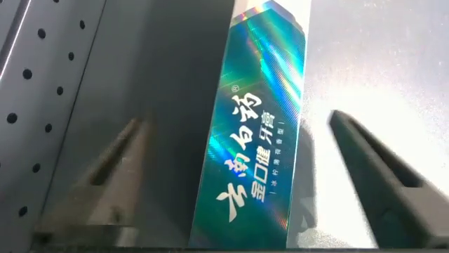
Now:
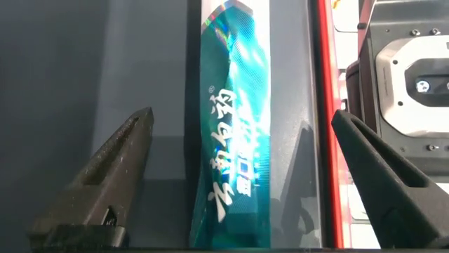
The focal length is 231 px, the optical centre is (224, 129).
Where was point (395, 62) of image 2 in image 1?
out of view
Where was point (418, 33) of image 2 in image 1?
out of view
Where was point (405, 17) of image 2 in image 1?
out of view
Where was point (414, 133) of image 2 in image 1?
out of view
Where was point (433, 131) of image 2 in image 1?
out of view
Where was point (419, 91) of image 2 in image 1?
out of view
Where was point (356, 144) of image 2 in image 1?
on the gripper
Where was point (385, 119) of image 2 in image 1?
out of view
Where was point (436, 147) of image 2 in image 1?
out of view
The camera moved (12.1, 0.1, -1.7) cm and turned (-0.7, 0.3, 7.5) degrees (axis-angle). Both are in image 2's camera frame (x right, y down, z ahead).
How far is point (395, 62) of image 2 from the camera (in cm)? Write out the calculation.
Same point in image 1: out of view, so can't triangulate
Depth by eye ≈ 32.3 cm
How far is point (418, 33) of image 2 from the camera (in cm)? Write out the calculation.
Same point in image 1: out of view, so can't triangulate
Depth by eye ≈ 33.4 cm
